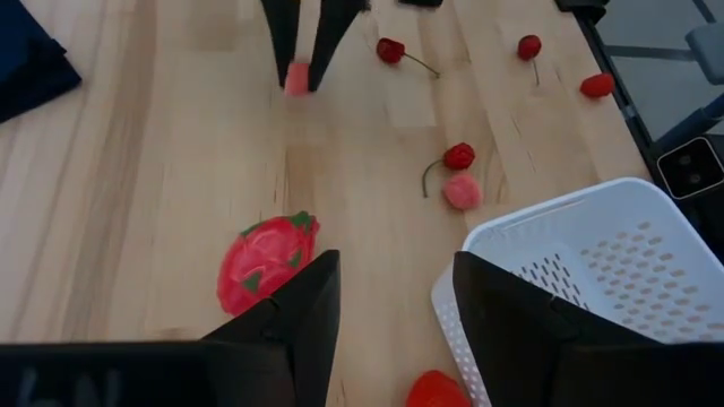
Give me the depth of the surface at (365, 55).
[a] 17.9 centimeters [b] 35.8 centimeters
[b]

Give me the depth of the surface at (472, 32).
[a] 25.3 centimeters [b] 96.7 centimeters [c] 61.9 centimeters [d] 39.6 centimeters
[d]

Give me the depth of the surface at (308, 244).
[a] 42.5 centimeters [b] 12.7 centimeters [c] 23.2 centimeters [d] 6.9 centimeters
[c]

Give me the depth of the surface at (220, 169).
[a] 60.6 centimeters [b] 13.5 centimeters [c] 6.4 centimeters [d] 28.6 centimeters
[d]

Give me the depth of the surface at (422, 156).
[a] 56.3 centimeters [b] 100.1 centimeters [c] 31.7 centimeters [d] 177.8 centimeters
[c]

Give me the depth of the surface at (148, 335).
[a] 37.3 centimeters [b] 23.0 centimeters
[b]

